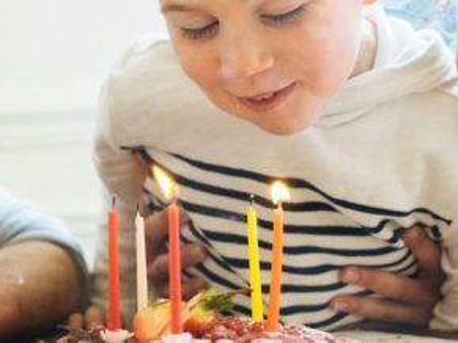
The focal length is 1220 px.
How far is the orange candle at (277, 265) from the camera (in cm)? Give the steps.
Opposite edges: (280, 180), (275, 331)
Actual size ~ 11.6 cm
Size in pixels = sqrt((280 - 275)**2 + (331 - 180)**2) = 151 px
Distance = focal length * actual size / size in pixels = 1220 * 11.6 / 151 = 93.7 cm
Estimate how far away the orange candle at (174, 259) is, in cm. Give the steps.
Opposite edges: (163, 168), (182, 331)
Actual size ~ 12.2 cm
Size in pixels = sqrt((182 - 163)**2 + (331 - 168)**2) = 164 px
Distance = focal length * actual size / size in pixels = 1220 * 12.2 / 164 = 90.8 cm
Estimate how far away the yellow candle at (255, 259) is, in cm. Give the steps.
Opposite edges: (250, 197), (259, 323)
Actual size ~ 10.0 cm
Size in pixels = sqrt((259 - 250)**2 + (323 - 197)**2) = 126 px
Distance = focal length * actual size / size in pixels = 1220 * 10.0 / 126 = 96.8 cm
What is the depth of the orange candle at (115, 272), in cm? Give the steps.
Opposite edges: (113, 199), (113, 330)
Actual size ~ 10.3 cm
Size in pixels = 330 - 199 = 131 px
Distance = focal length * actual size / size in pixels = 1220 * 10.3 / 131 = 95.9 cm
